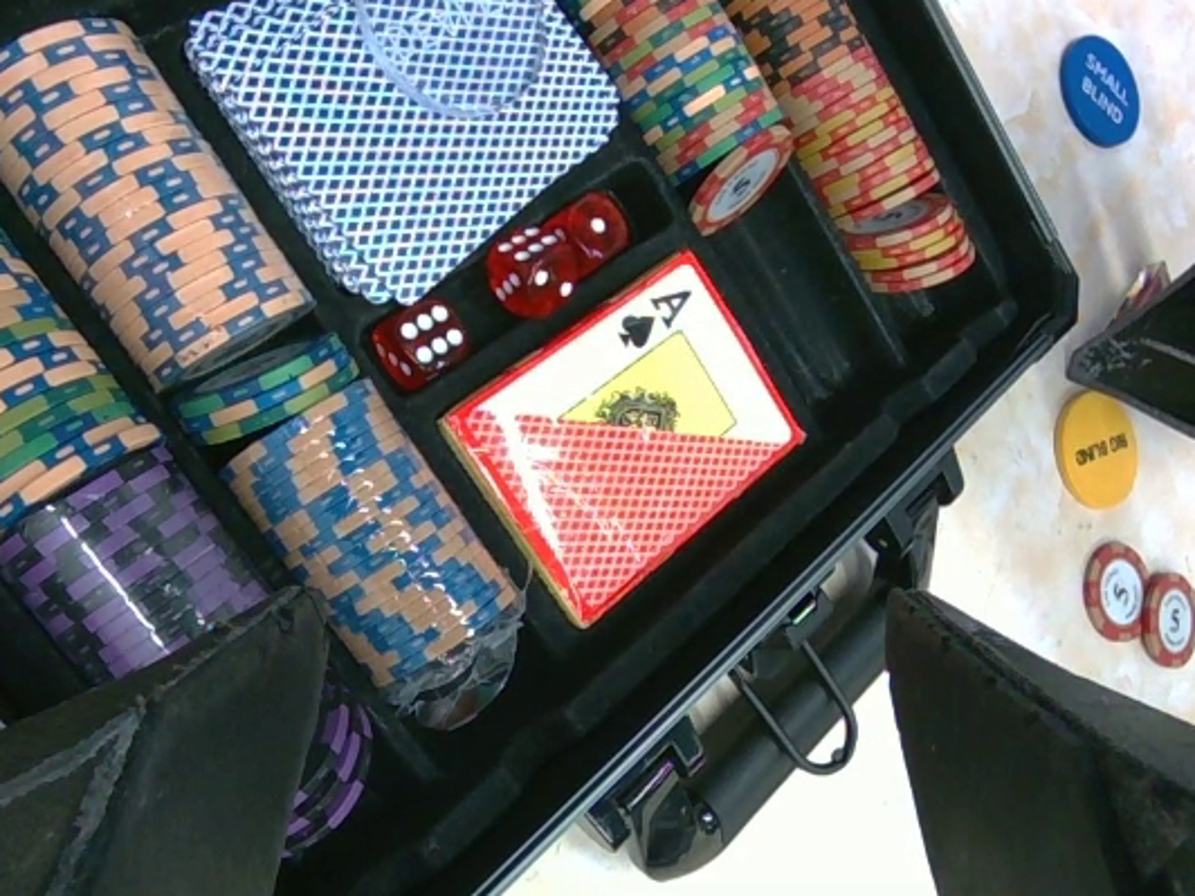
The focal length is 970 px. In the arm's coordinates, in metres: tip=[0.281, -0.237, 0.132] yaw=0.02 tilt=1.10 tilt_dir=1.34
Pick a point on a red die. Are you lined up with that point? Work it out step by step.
Red die: pixel (416, 337)
Going straight down, the gripper lands at: (457, 627)
Gap right in the picture ~ -0.008 m
Gap up in the picture ~ 0.071 m
Picture right, in the arm's axes = (cos(yaw), sin(yaw)) = (cos(0.02), sin(0.02)) = (1.000, 0.020)
Picture up, in the arm's axes = (-sin(yaw), cos(yaw)) = (-0.020, 1.000)
Move = gap right * picture right + gap up * picture up = -0.008 * (1.000, 0.020) + 0.071 * (-0.020, 1.000) = (-0.009, 0.071) m
Goal = tip + move = (0.281, -0.237) + (-0.009, 0.071) = (0.272, -0.166) m
Distance to move = sqrt((-0.009)**2 + 0.071**2) = 0.072 m
Lined up (within 0.02 m)? 0.072 >= 0.02, so no
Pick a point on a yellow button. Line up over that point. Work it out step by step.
Yellow button: pixel (1099, 450)
Going straight down, the gripper lands at: (457, 627)
Gap right in the picture ~ 0.283 m
Gap up in the picture ~ 0.077 m
Picture right, in the arm's axes = (cos(yaw), sin(yaw)) = (cos(0.02), sin(0.02)) = (1.000, 0.020)
Picture up, in the arm's axes = (-sin(yaw), cos(yaw)) = (-0.020, 1.000)
Move = gap right * picture right + gap up * picture up = 0.283 * (1.000, 0.020) + 0.077 * (-0.020, 1.000) = (0.281, 0.083) m
Goal = tip + move = (0.281, -0.237) + (0.281, 0.083) = (0.562, -0.154) m
Distance to move = sqrt(0.281**2 + 0.083**2) = 0.293 m
Lined up to begin with (within 0.02 m)? 0.293 >= 0.02, so no
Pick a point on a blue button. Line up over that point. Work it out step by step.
Blue button: pixel (1099, 79)
Going straight down, the gripper lands at: (457, 627)
Gap right in the picture ~ 0.292 m
Gap up in the picture ~ 0.239 m
Picture right, in the arm's axes = (cos(yaw), sin(yaw)) = (cos(0.02), sin(0.02)) = (1.000, 0.020)
Picture up, in the arm's axes = (-sin(yaw), cos(yaw)) = (-0.020, 1.000)
Move = gap right * picture right + gap up * picture up = 0.292 * (1.000, 0.020) + 0.239 * (-0.020, 1.000) = (0.287, 0.245) m
Goal = tip + move = (0.281, -0.237) + (0.287, 0.245) = (0.568, 0.008) m
Distance to move = sqrt(0.287**2 + 0.245**2) = 0.377 m
Lined up to begin with (within 0.02 m)? 0.377 >= 0.02, so no
